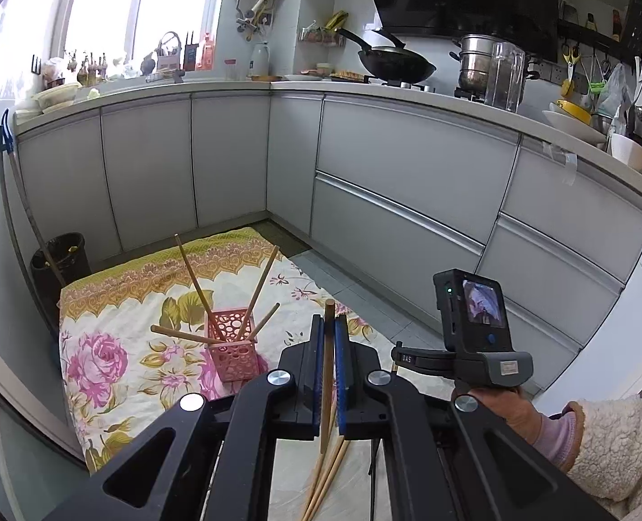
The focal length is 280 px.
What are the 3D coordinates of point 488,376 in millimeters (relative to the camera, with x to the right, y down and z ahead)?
(121, 85, 164)

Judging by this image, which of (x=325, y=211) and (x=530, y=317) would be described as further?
(x=325, y=211)

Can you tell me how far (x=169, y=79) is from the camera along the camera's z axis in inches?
43.59

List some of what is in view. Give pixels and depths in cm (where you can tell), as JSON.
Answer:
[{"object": "pink perforated holder", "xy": [234, 349], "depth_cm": 37.6}, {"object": "fleece sleeve", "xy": [616, 448]}, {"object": "wooden chopstick", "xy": [328, 367]}, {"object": "black bin", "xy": [63, 254]}, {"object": "black chopstick", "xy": [372, 493], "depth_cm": 26.7}, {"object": "floral cloth", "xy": [106, 367], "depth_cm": 37.1}]

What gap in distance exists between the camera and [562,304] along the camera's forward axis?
53.3 cm

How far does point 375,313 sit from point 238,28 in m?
1.850

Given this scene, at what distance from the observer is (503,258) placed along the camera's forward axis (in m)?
0.651

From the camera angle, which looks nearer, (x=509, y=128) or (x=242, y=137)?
(x=509, y=128)

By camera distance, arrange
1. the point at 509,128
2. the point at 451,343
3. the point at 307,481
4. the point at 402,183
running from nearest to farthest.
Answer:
the point at 451,343 < the point at 307,481 < the point at 509,128 < the point at 402,183

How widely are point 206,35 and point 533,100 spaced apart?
1839mm

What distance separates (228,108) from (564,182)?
1.283m

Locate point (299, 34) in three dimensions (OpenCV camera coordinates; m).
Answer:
(-0.144, -1.347, 1.261)

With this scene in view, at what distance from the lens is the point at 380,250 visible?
100.0 centimetres

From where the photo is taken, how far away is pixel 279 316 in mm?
557

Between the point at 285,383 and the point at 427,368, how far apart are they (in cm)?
18.0

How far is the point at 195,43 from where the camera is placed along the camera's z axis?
1193 millimetres

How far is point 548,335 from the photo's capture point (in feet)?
1.902

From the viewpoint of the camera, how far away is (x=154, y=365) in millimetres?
408
